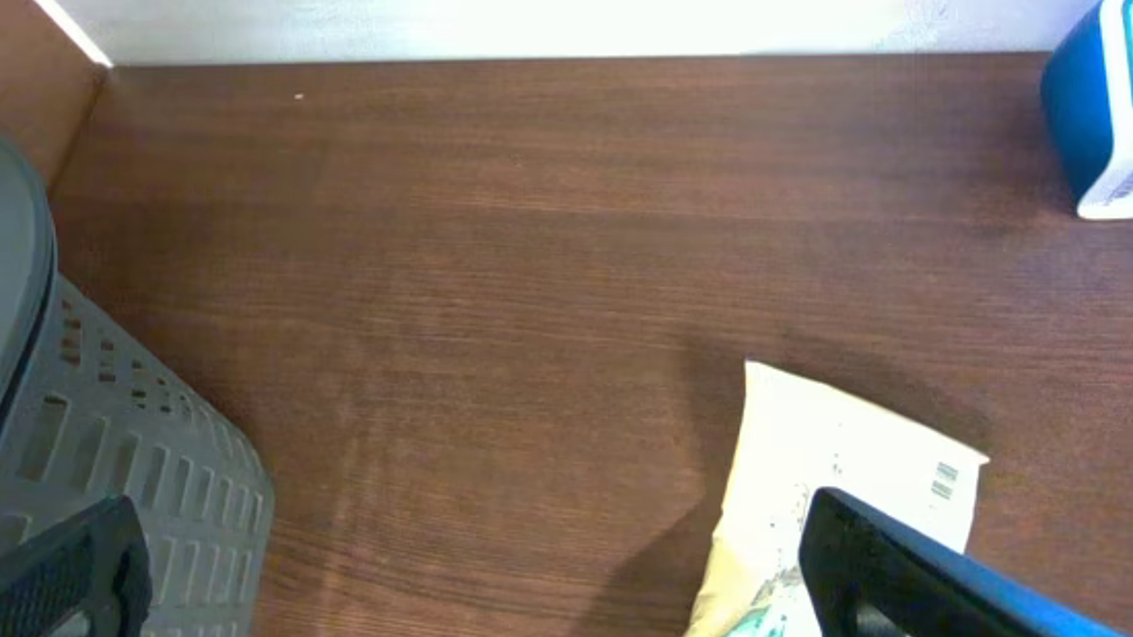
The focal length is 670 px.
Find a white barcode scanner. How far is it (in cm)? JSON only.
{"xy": [1086, 75], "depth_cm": 42.2}
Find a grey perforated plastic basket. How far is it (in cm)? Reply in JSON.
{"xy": [7, 415], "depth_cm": 17.6}
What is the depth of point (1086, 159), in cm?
41.6
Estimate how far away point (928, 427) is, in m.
0.356
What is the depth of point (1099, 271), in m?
0.410
